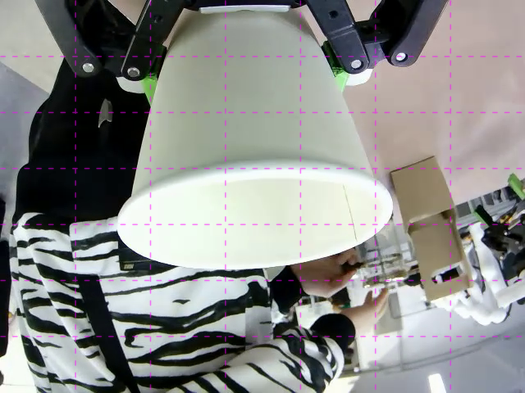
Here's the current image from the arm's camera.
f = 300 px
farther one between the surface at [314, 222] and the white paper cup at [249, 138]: the surface at [314, 222]
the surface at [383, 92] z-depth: 28 centimeters
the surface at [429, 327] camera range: 473 centimeters
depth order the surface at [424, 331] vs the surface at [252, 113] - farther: the surface at [424, 331]
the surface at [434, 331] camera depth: 466 centimeters
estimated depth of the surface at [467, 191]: 63 centimeters
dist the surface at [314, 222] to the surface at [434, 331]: 626 centimeters
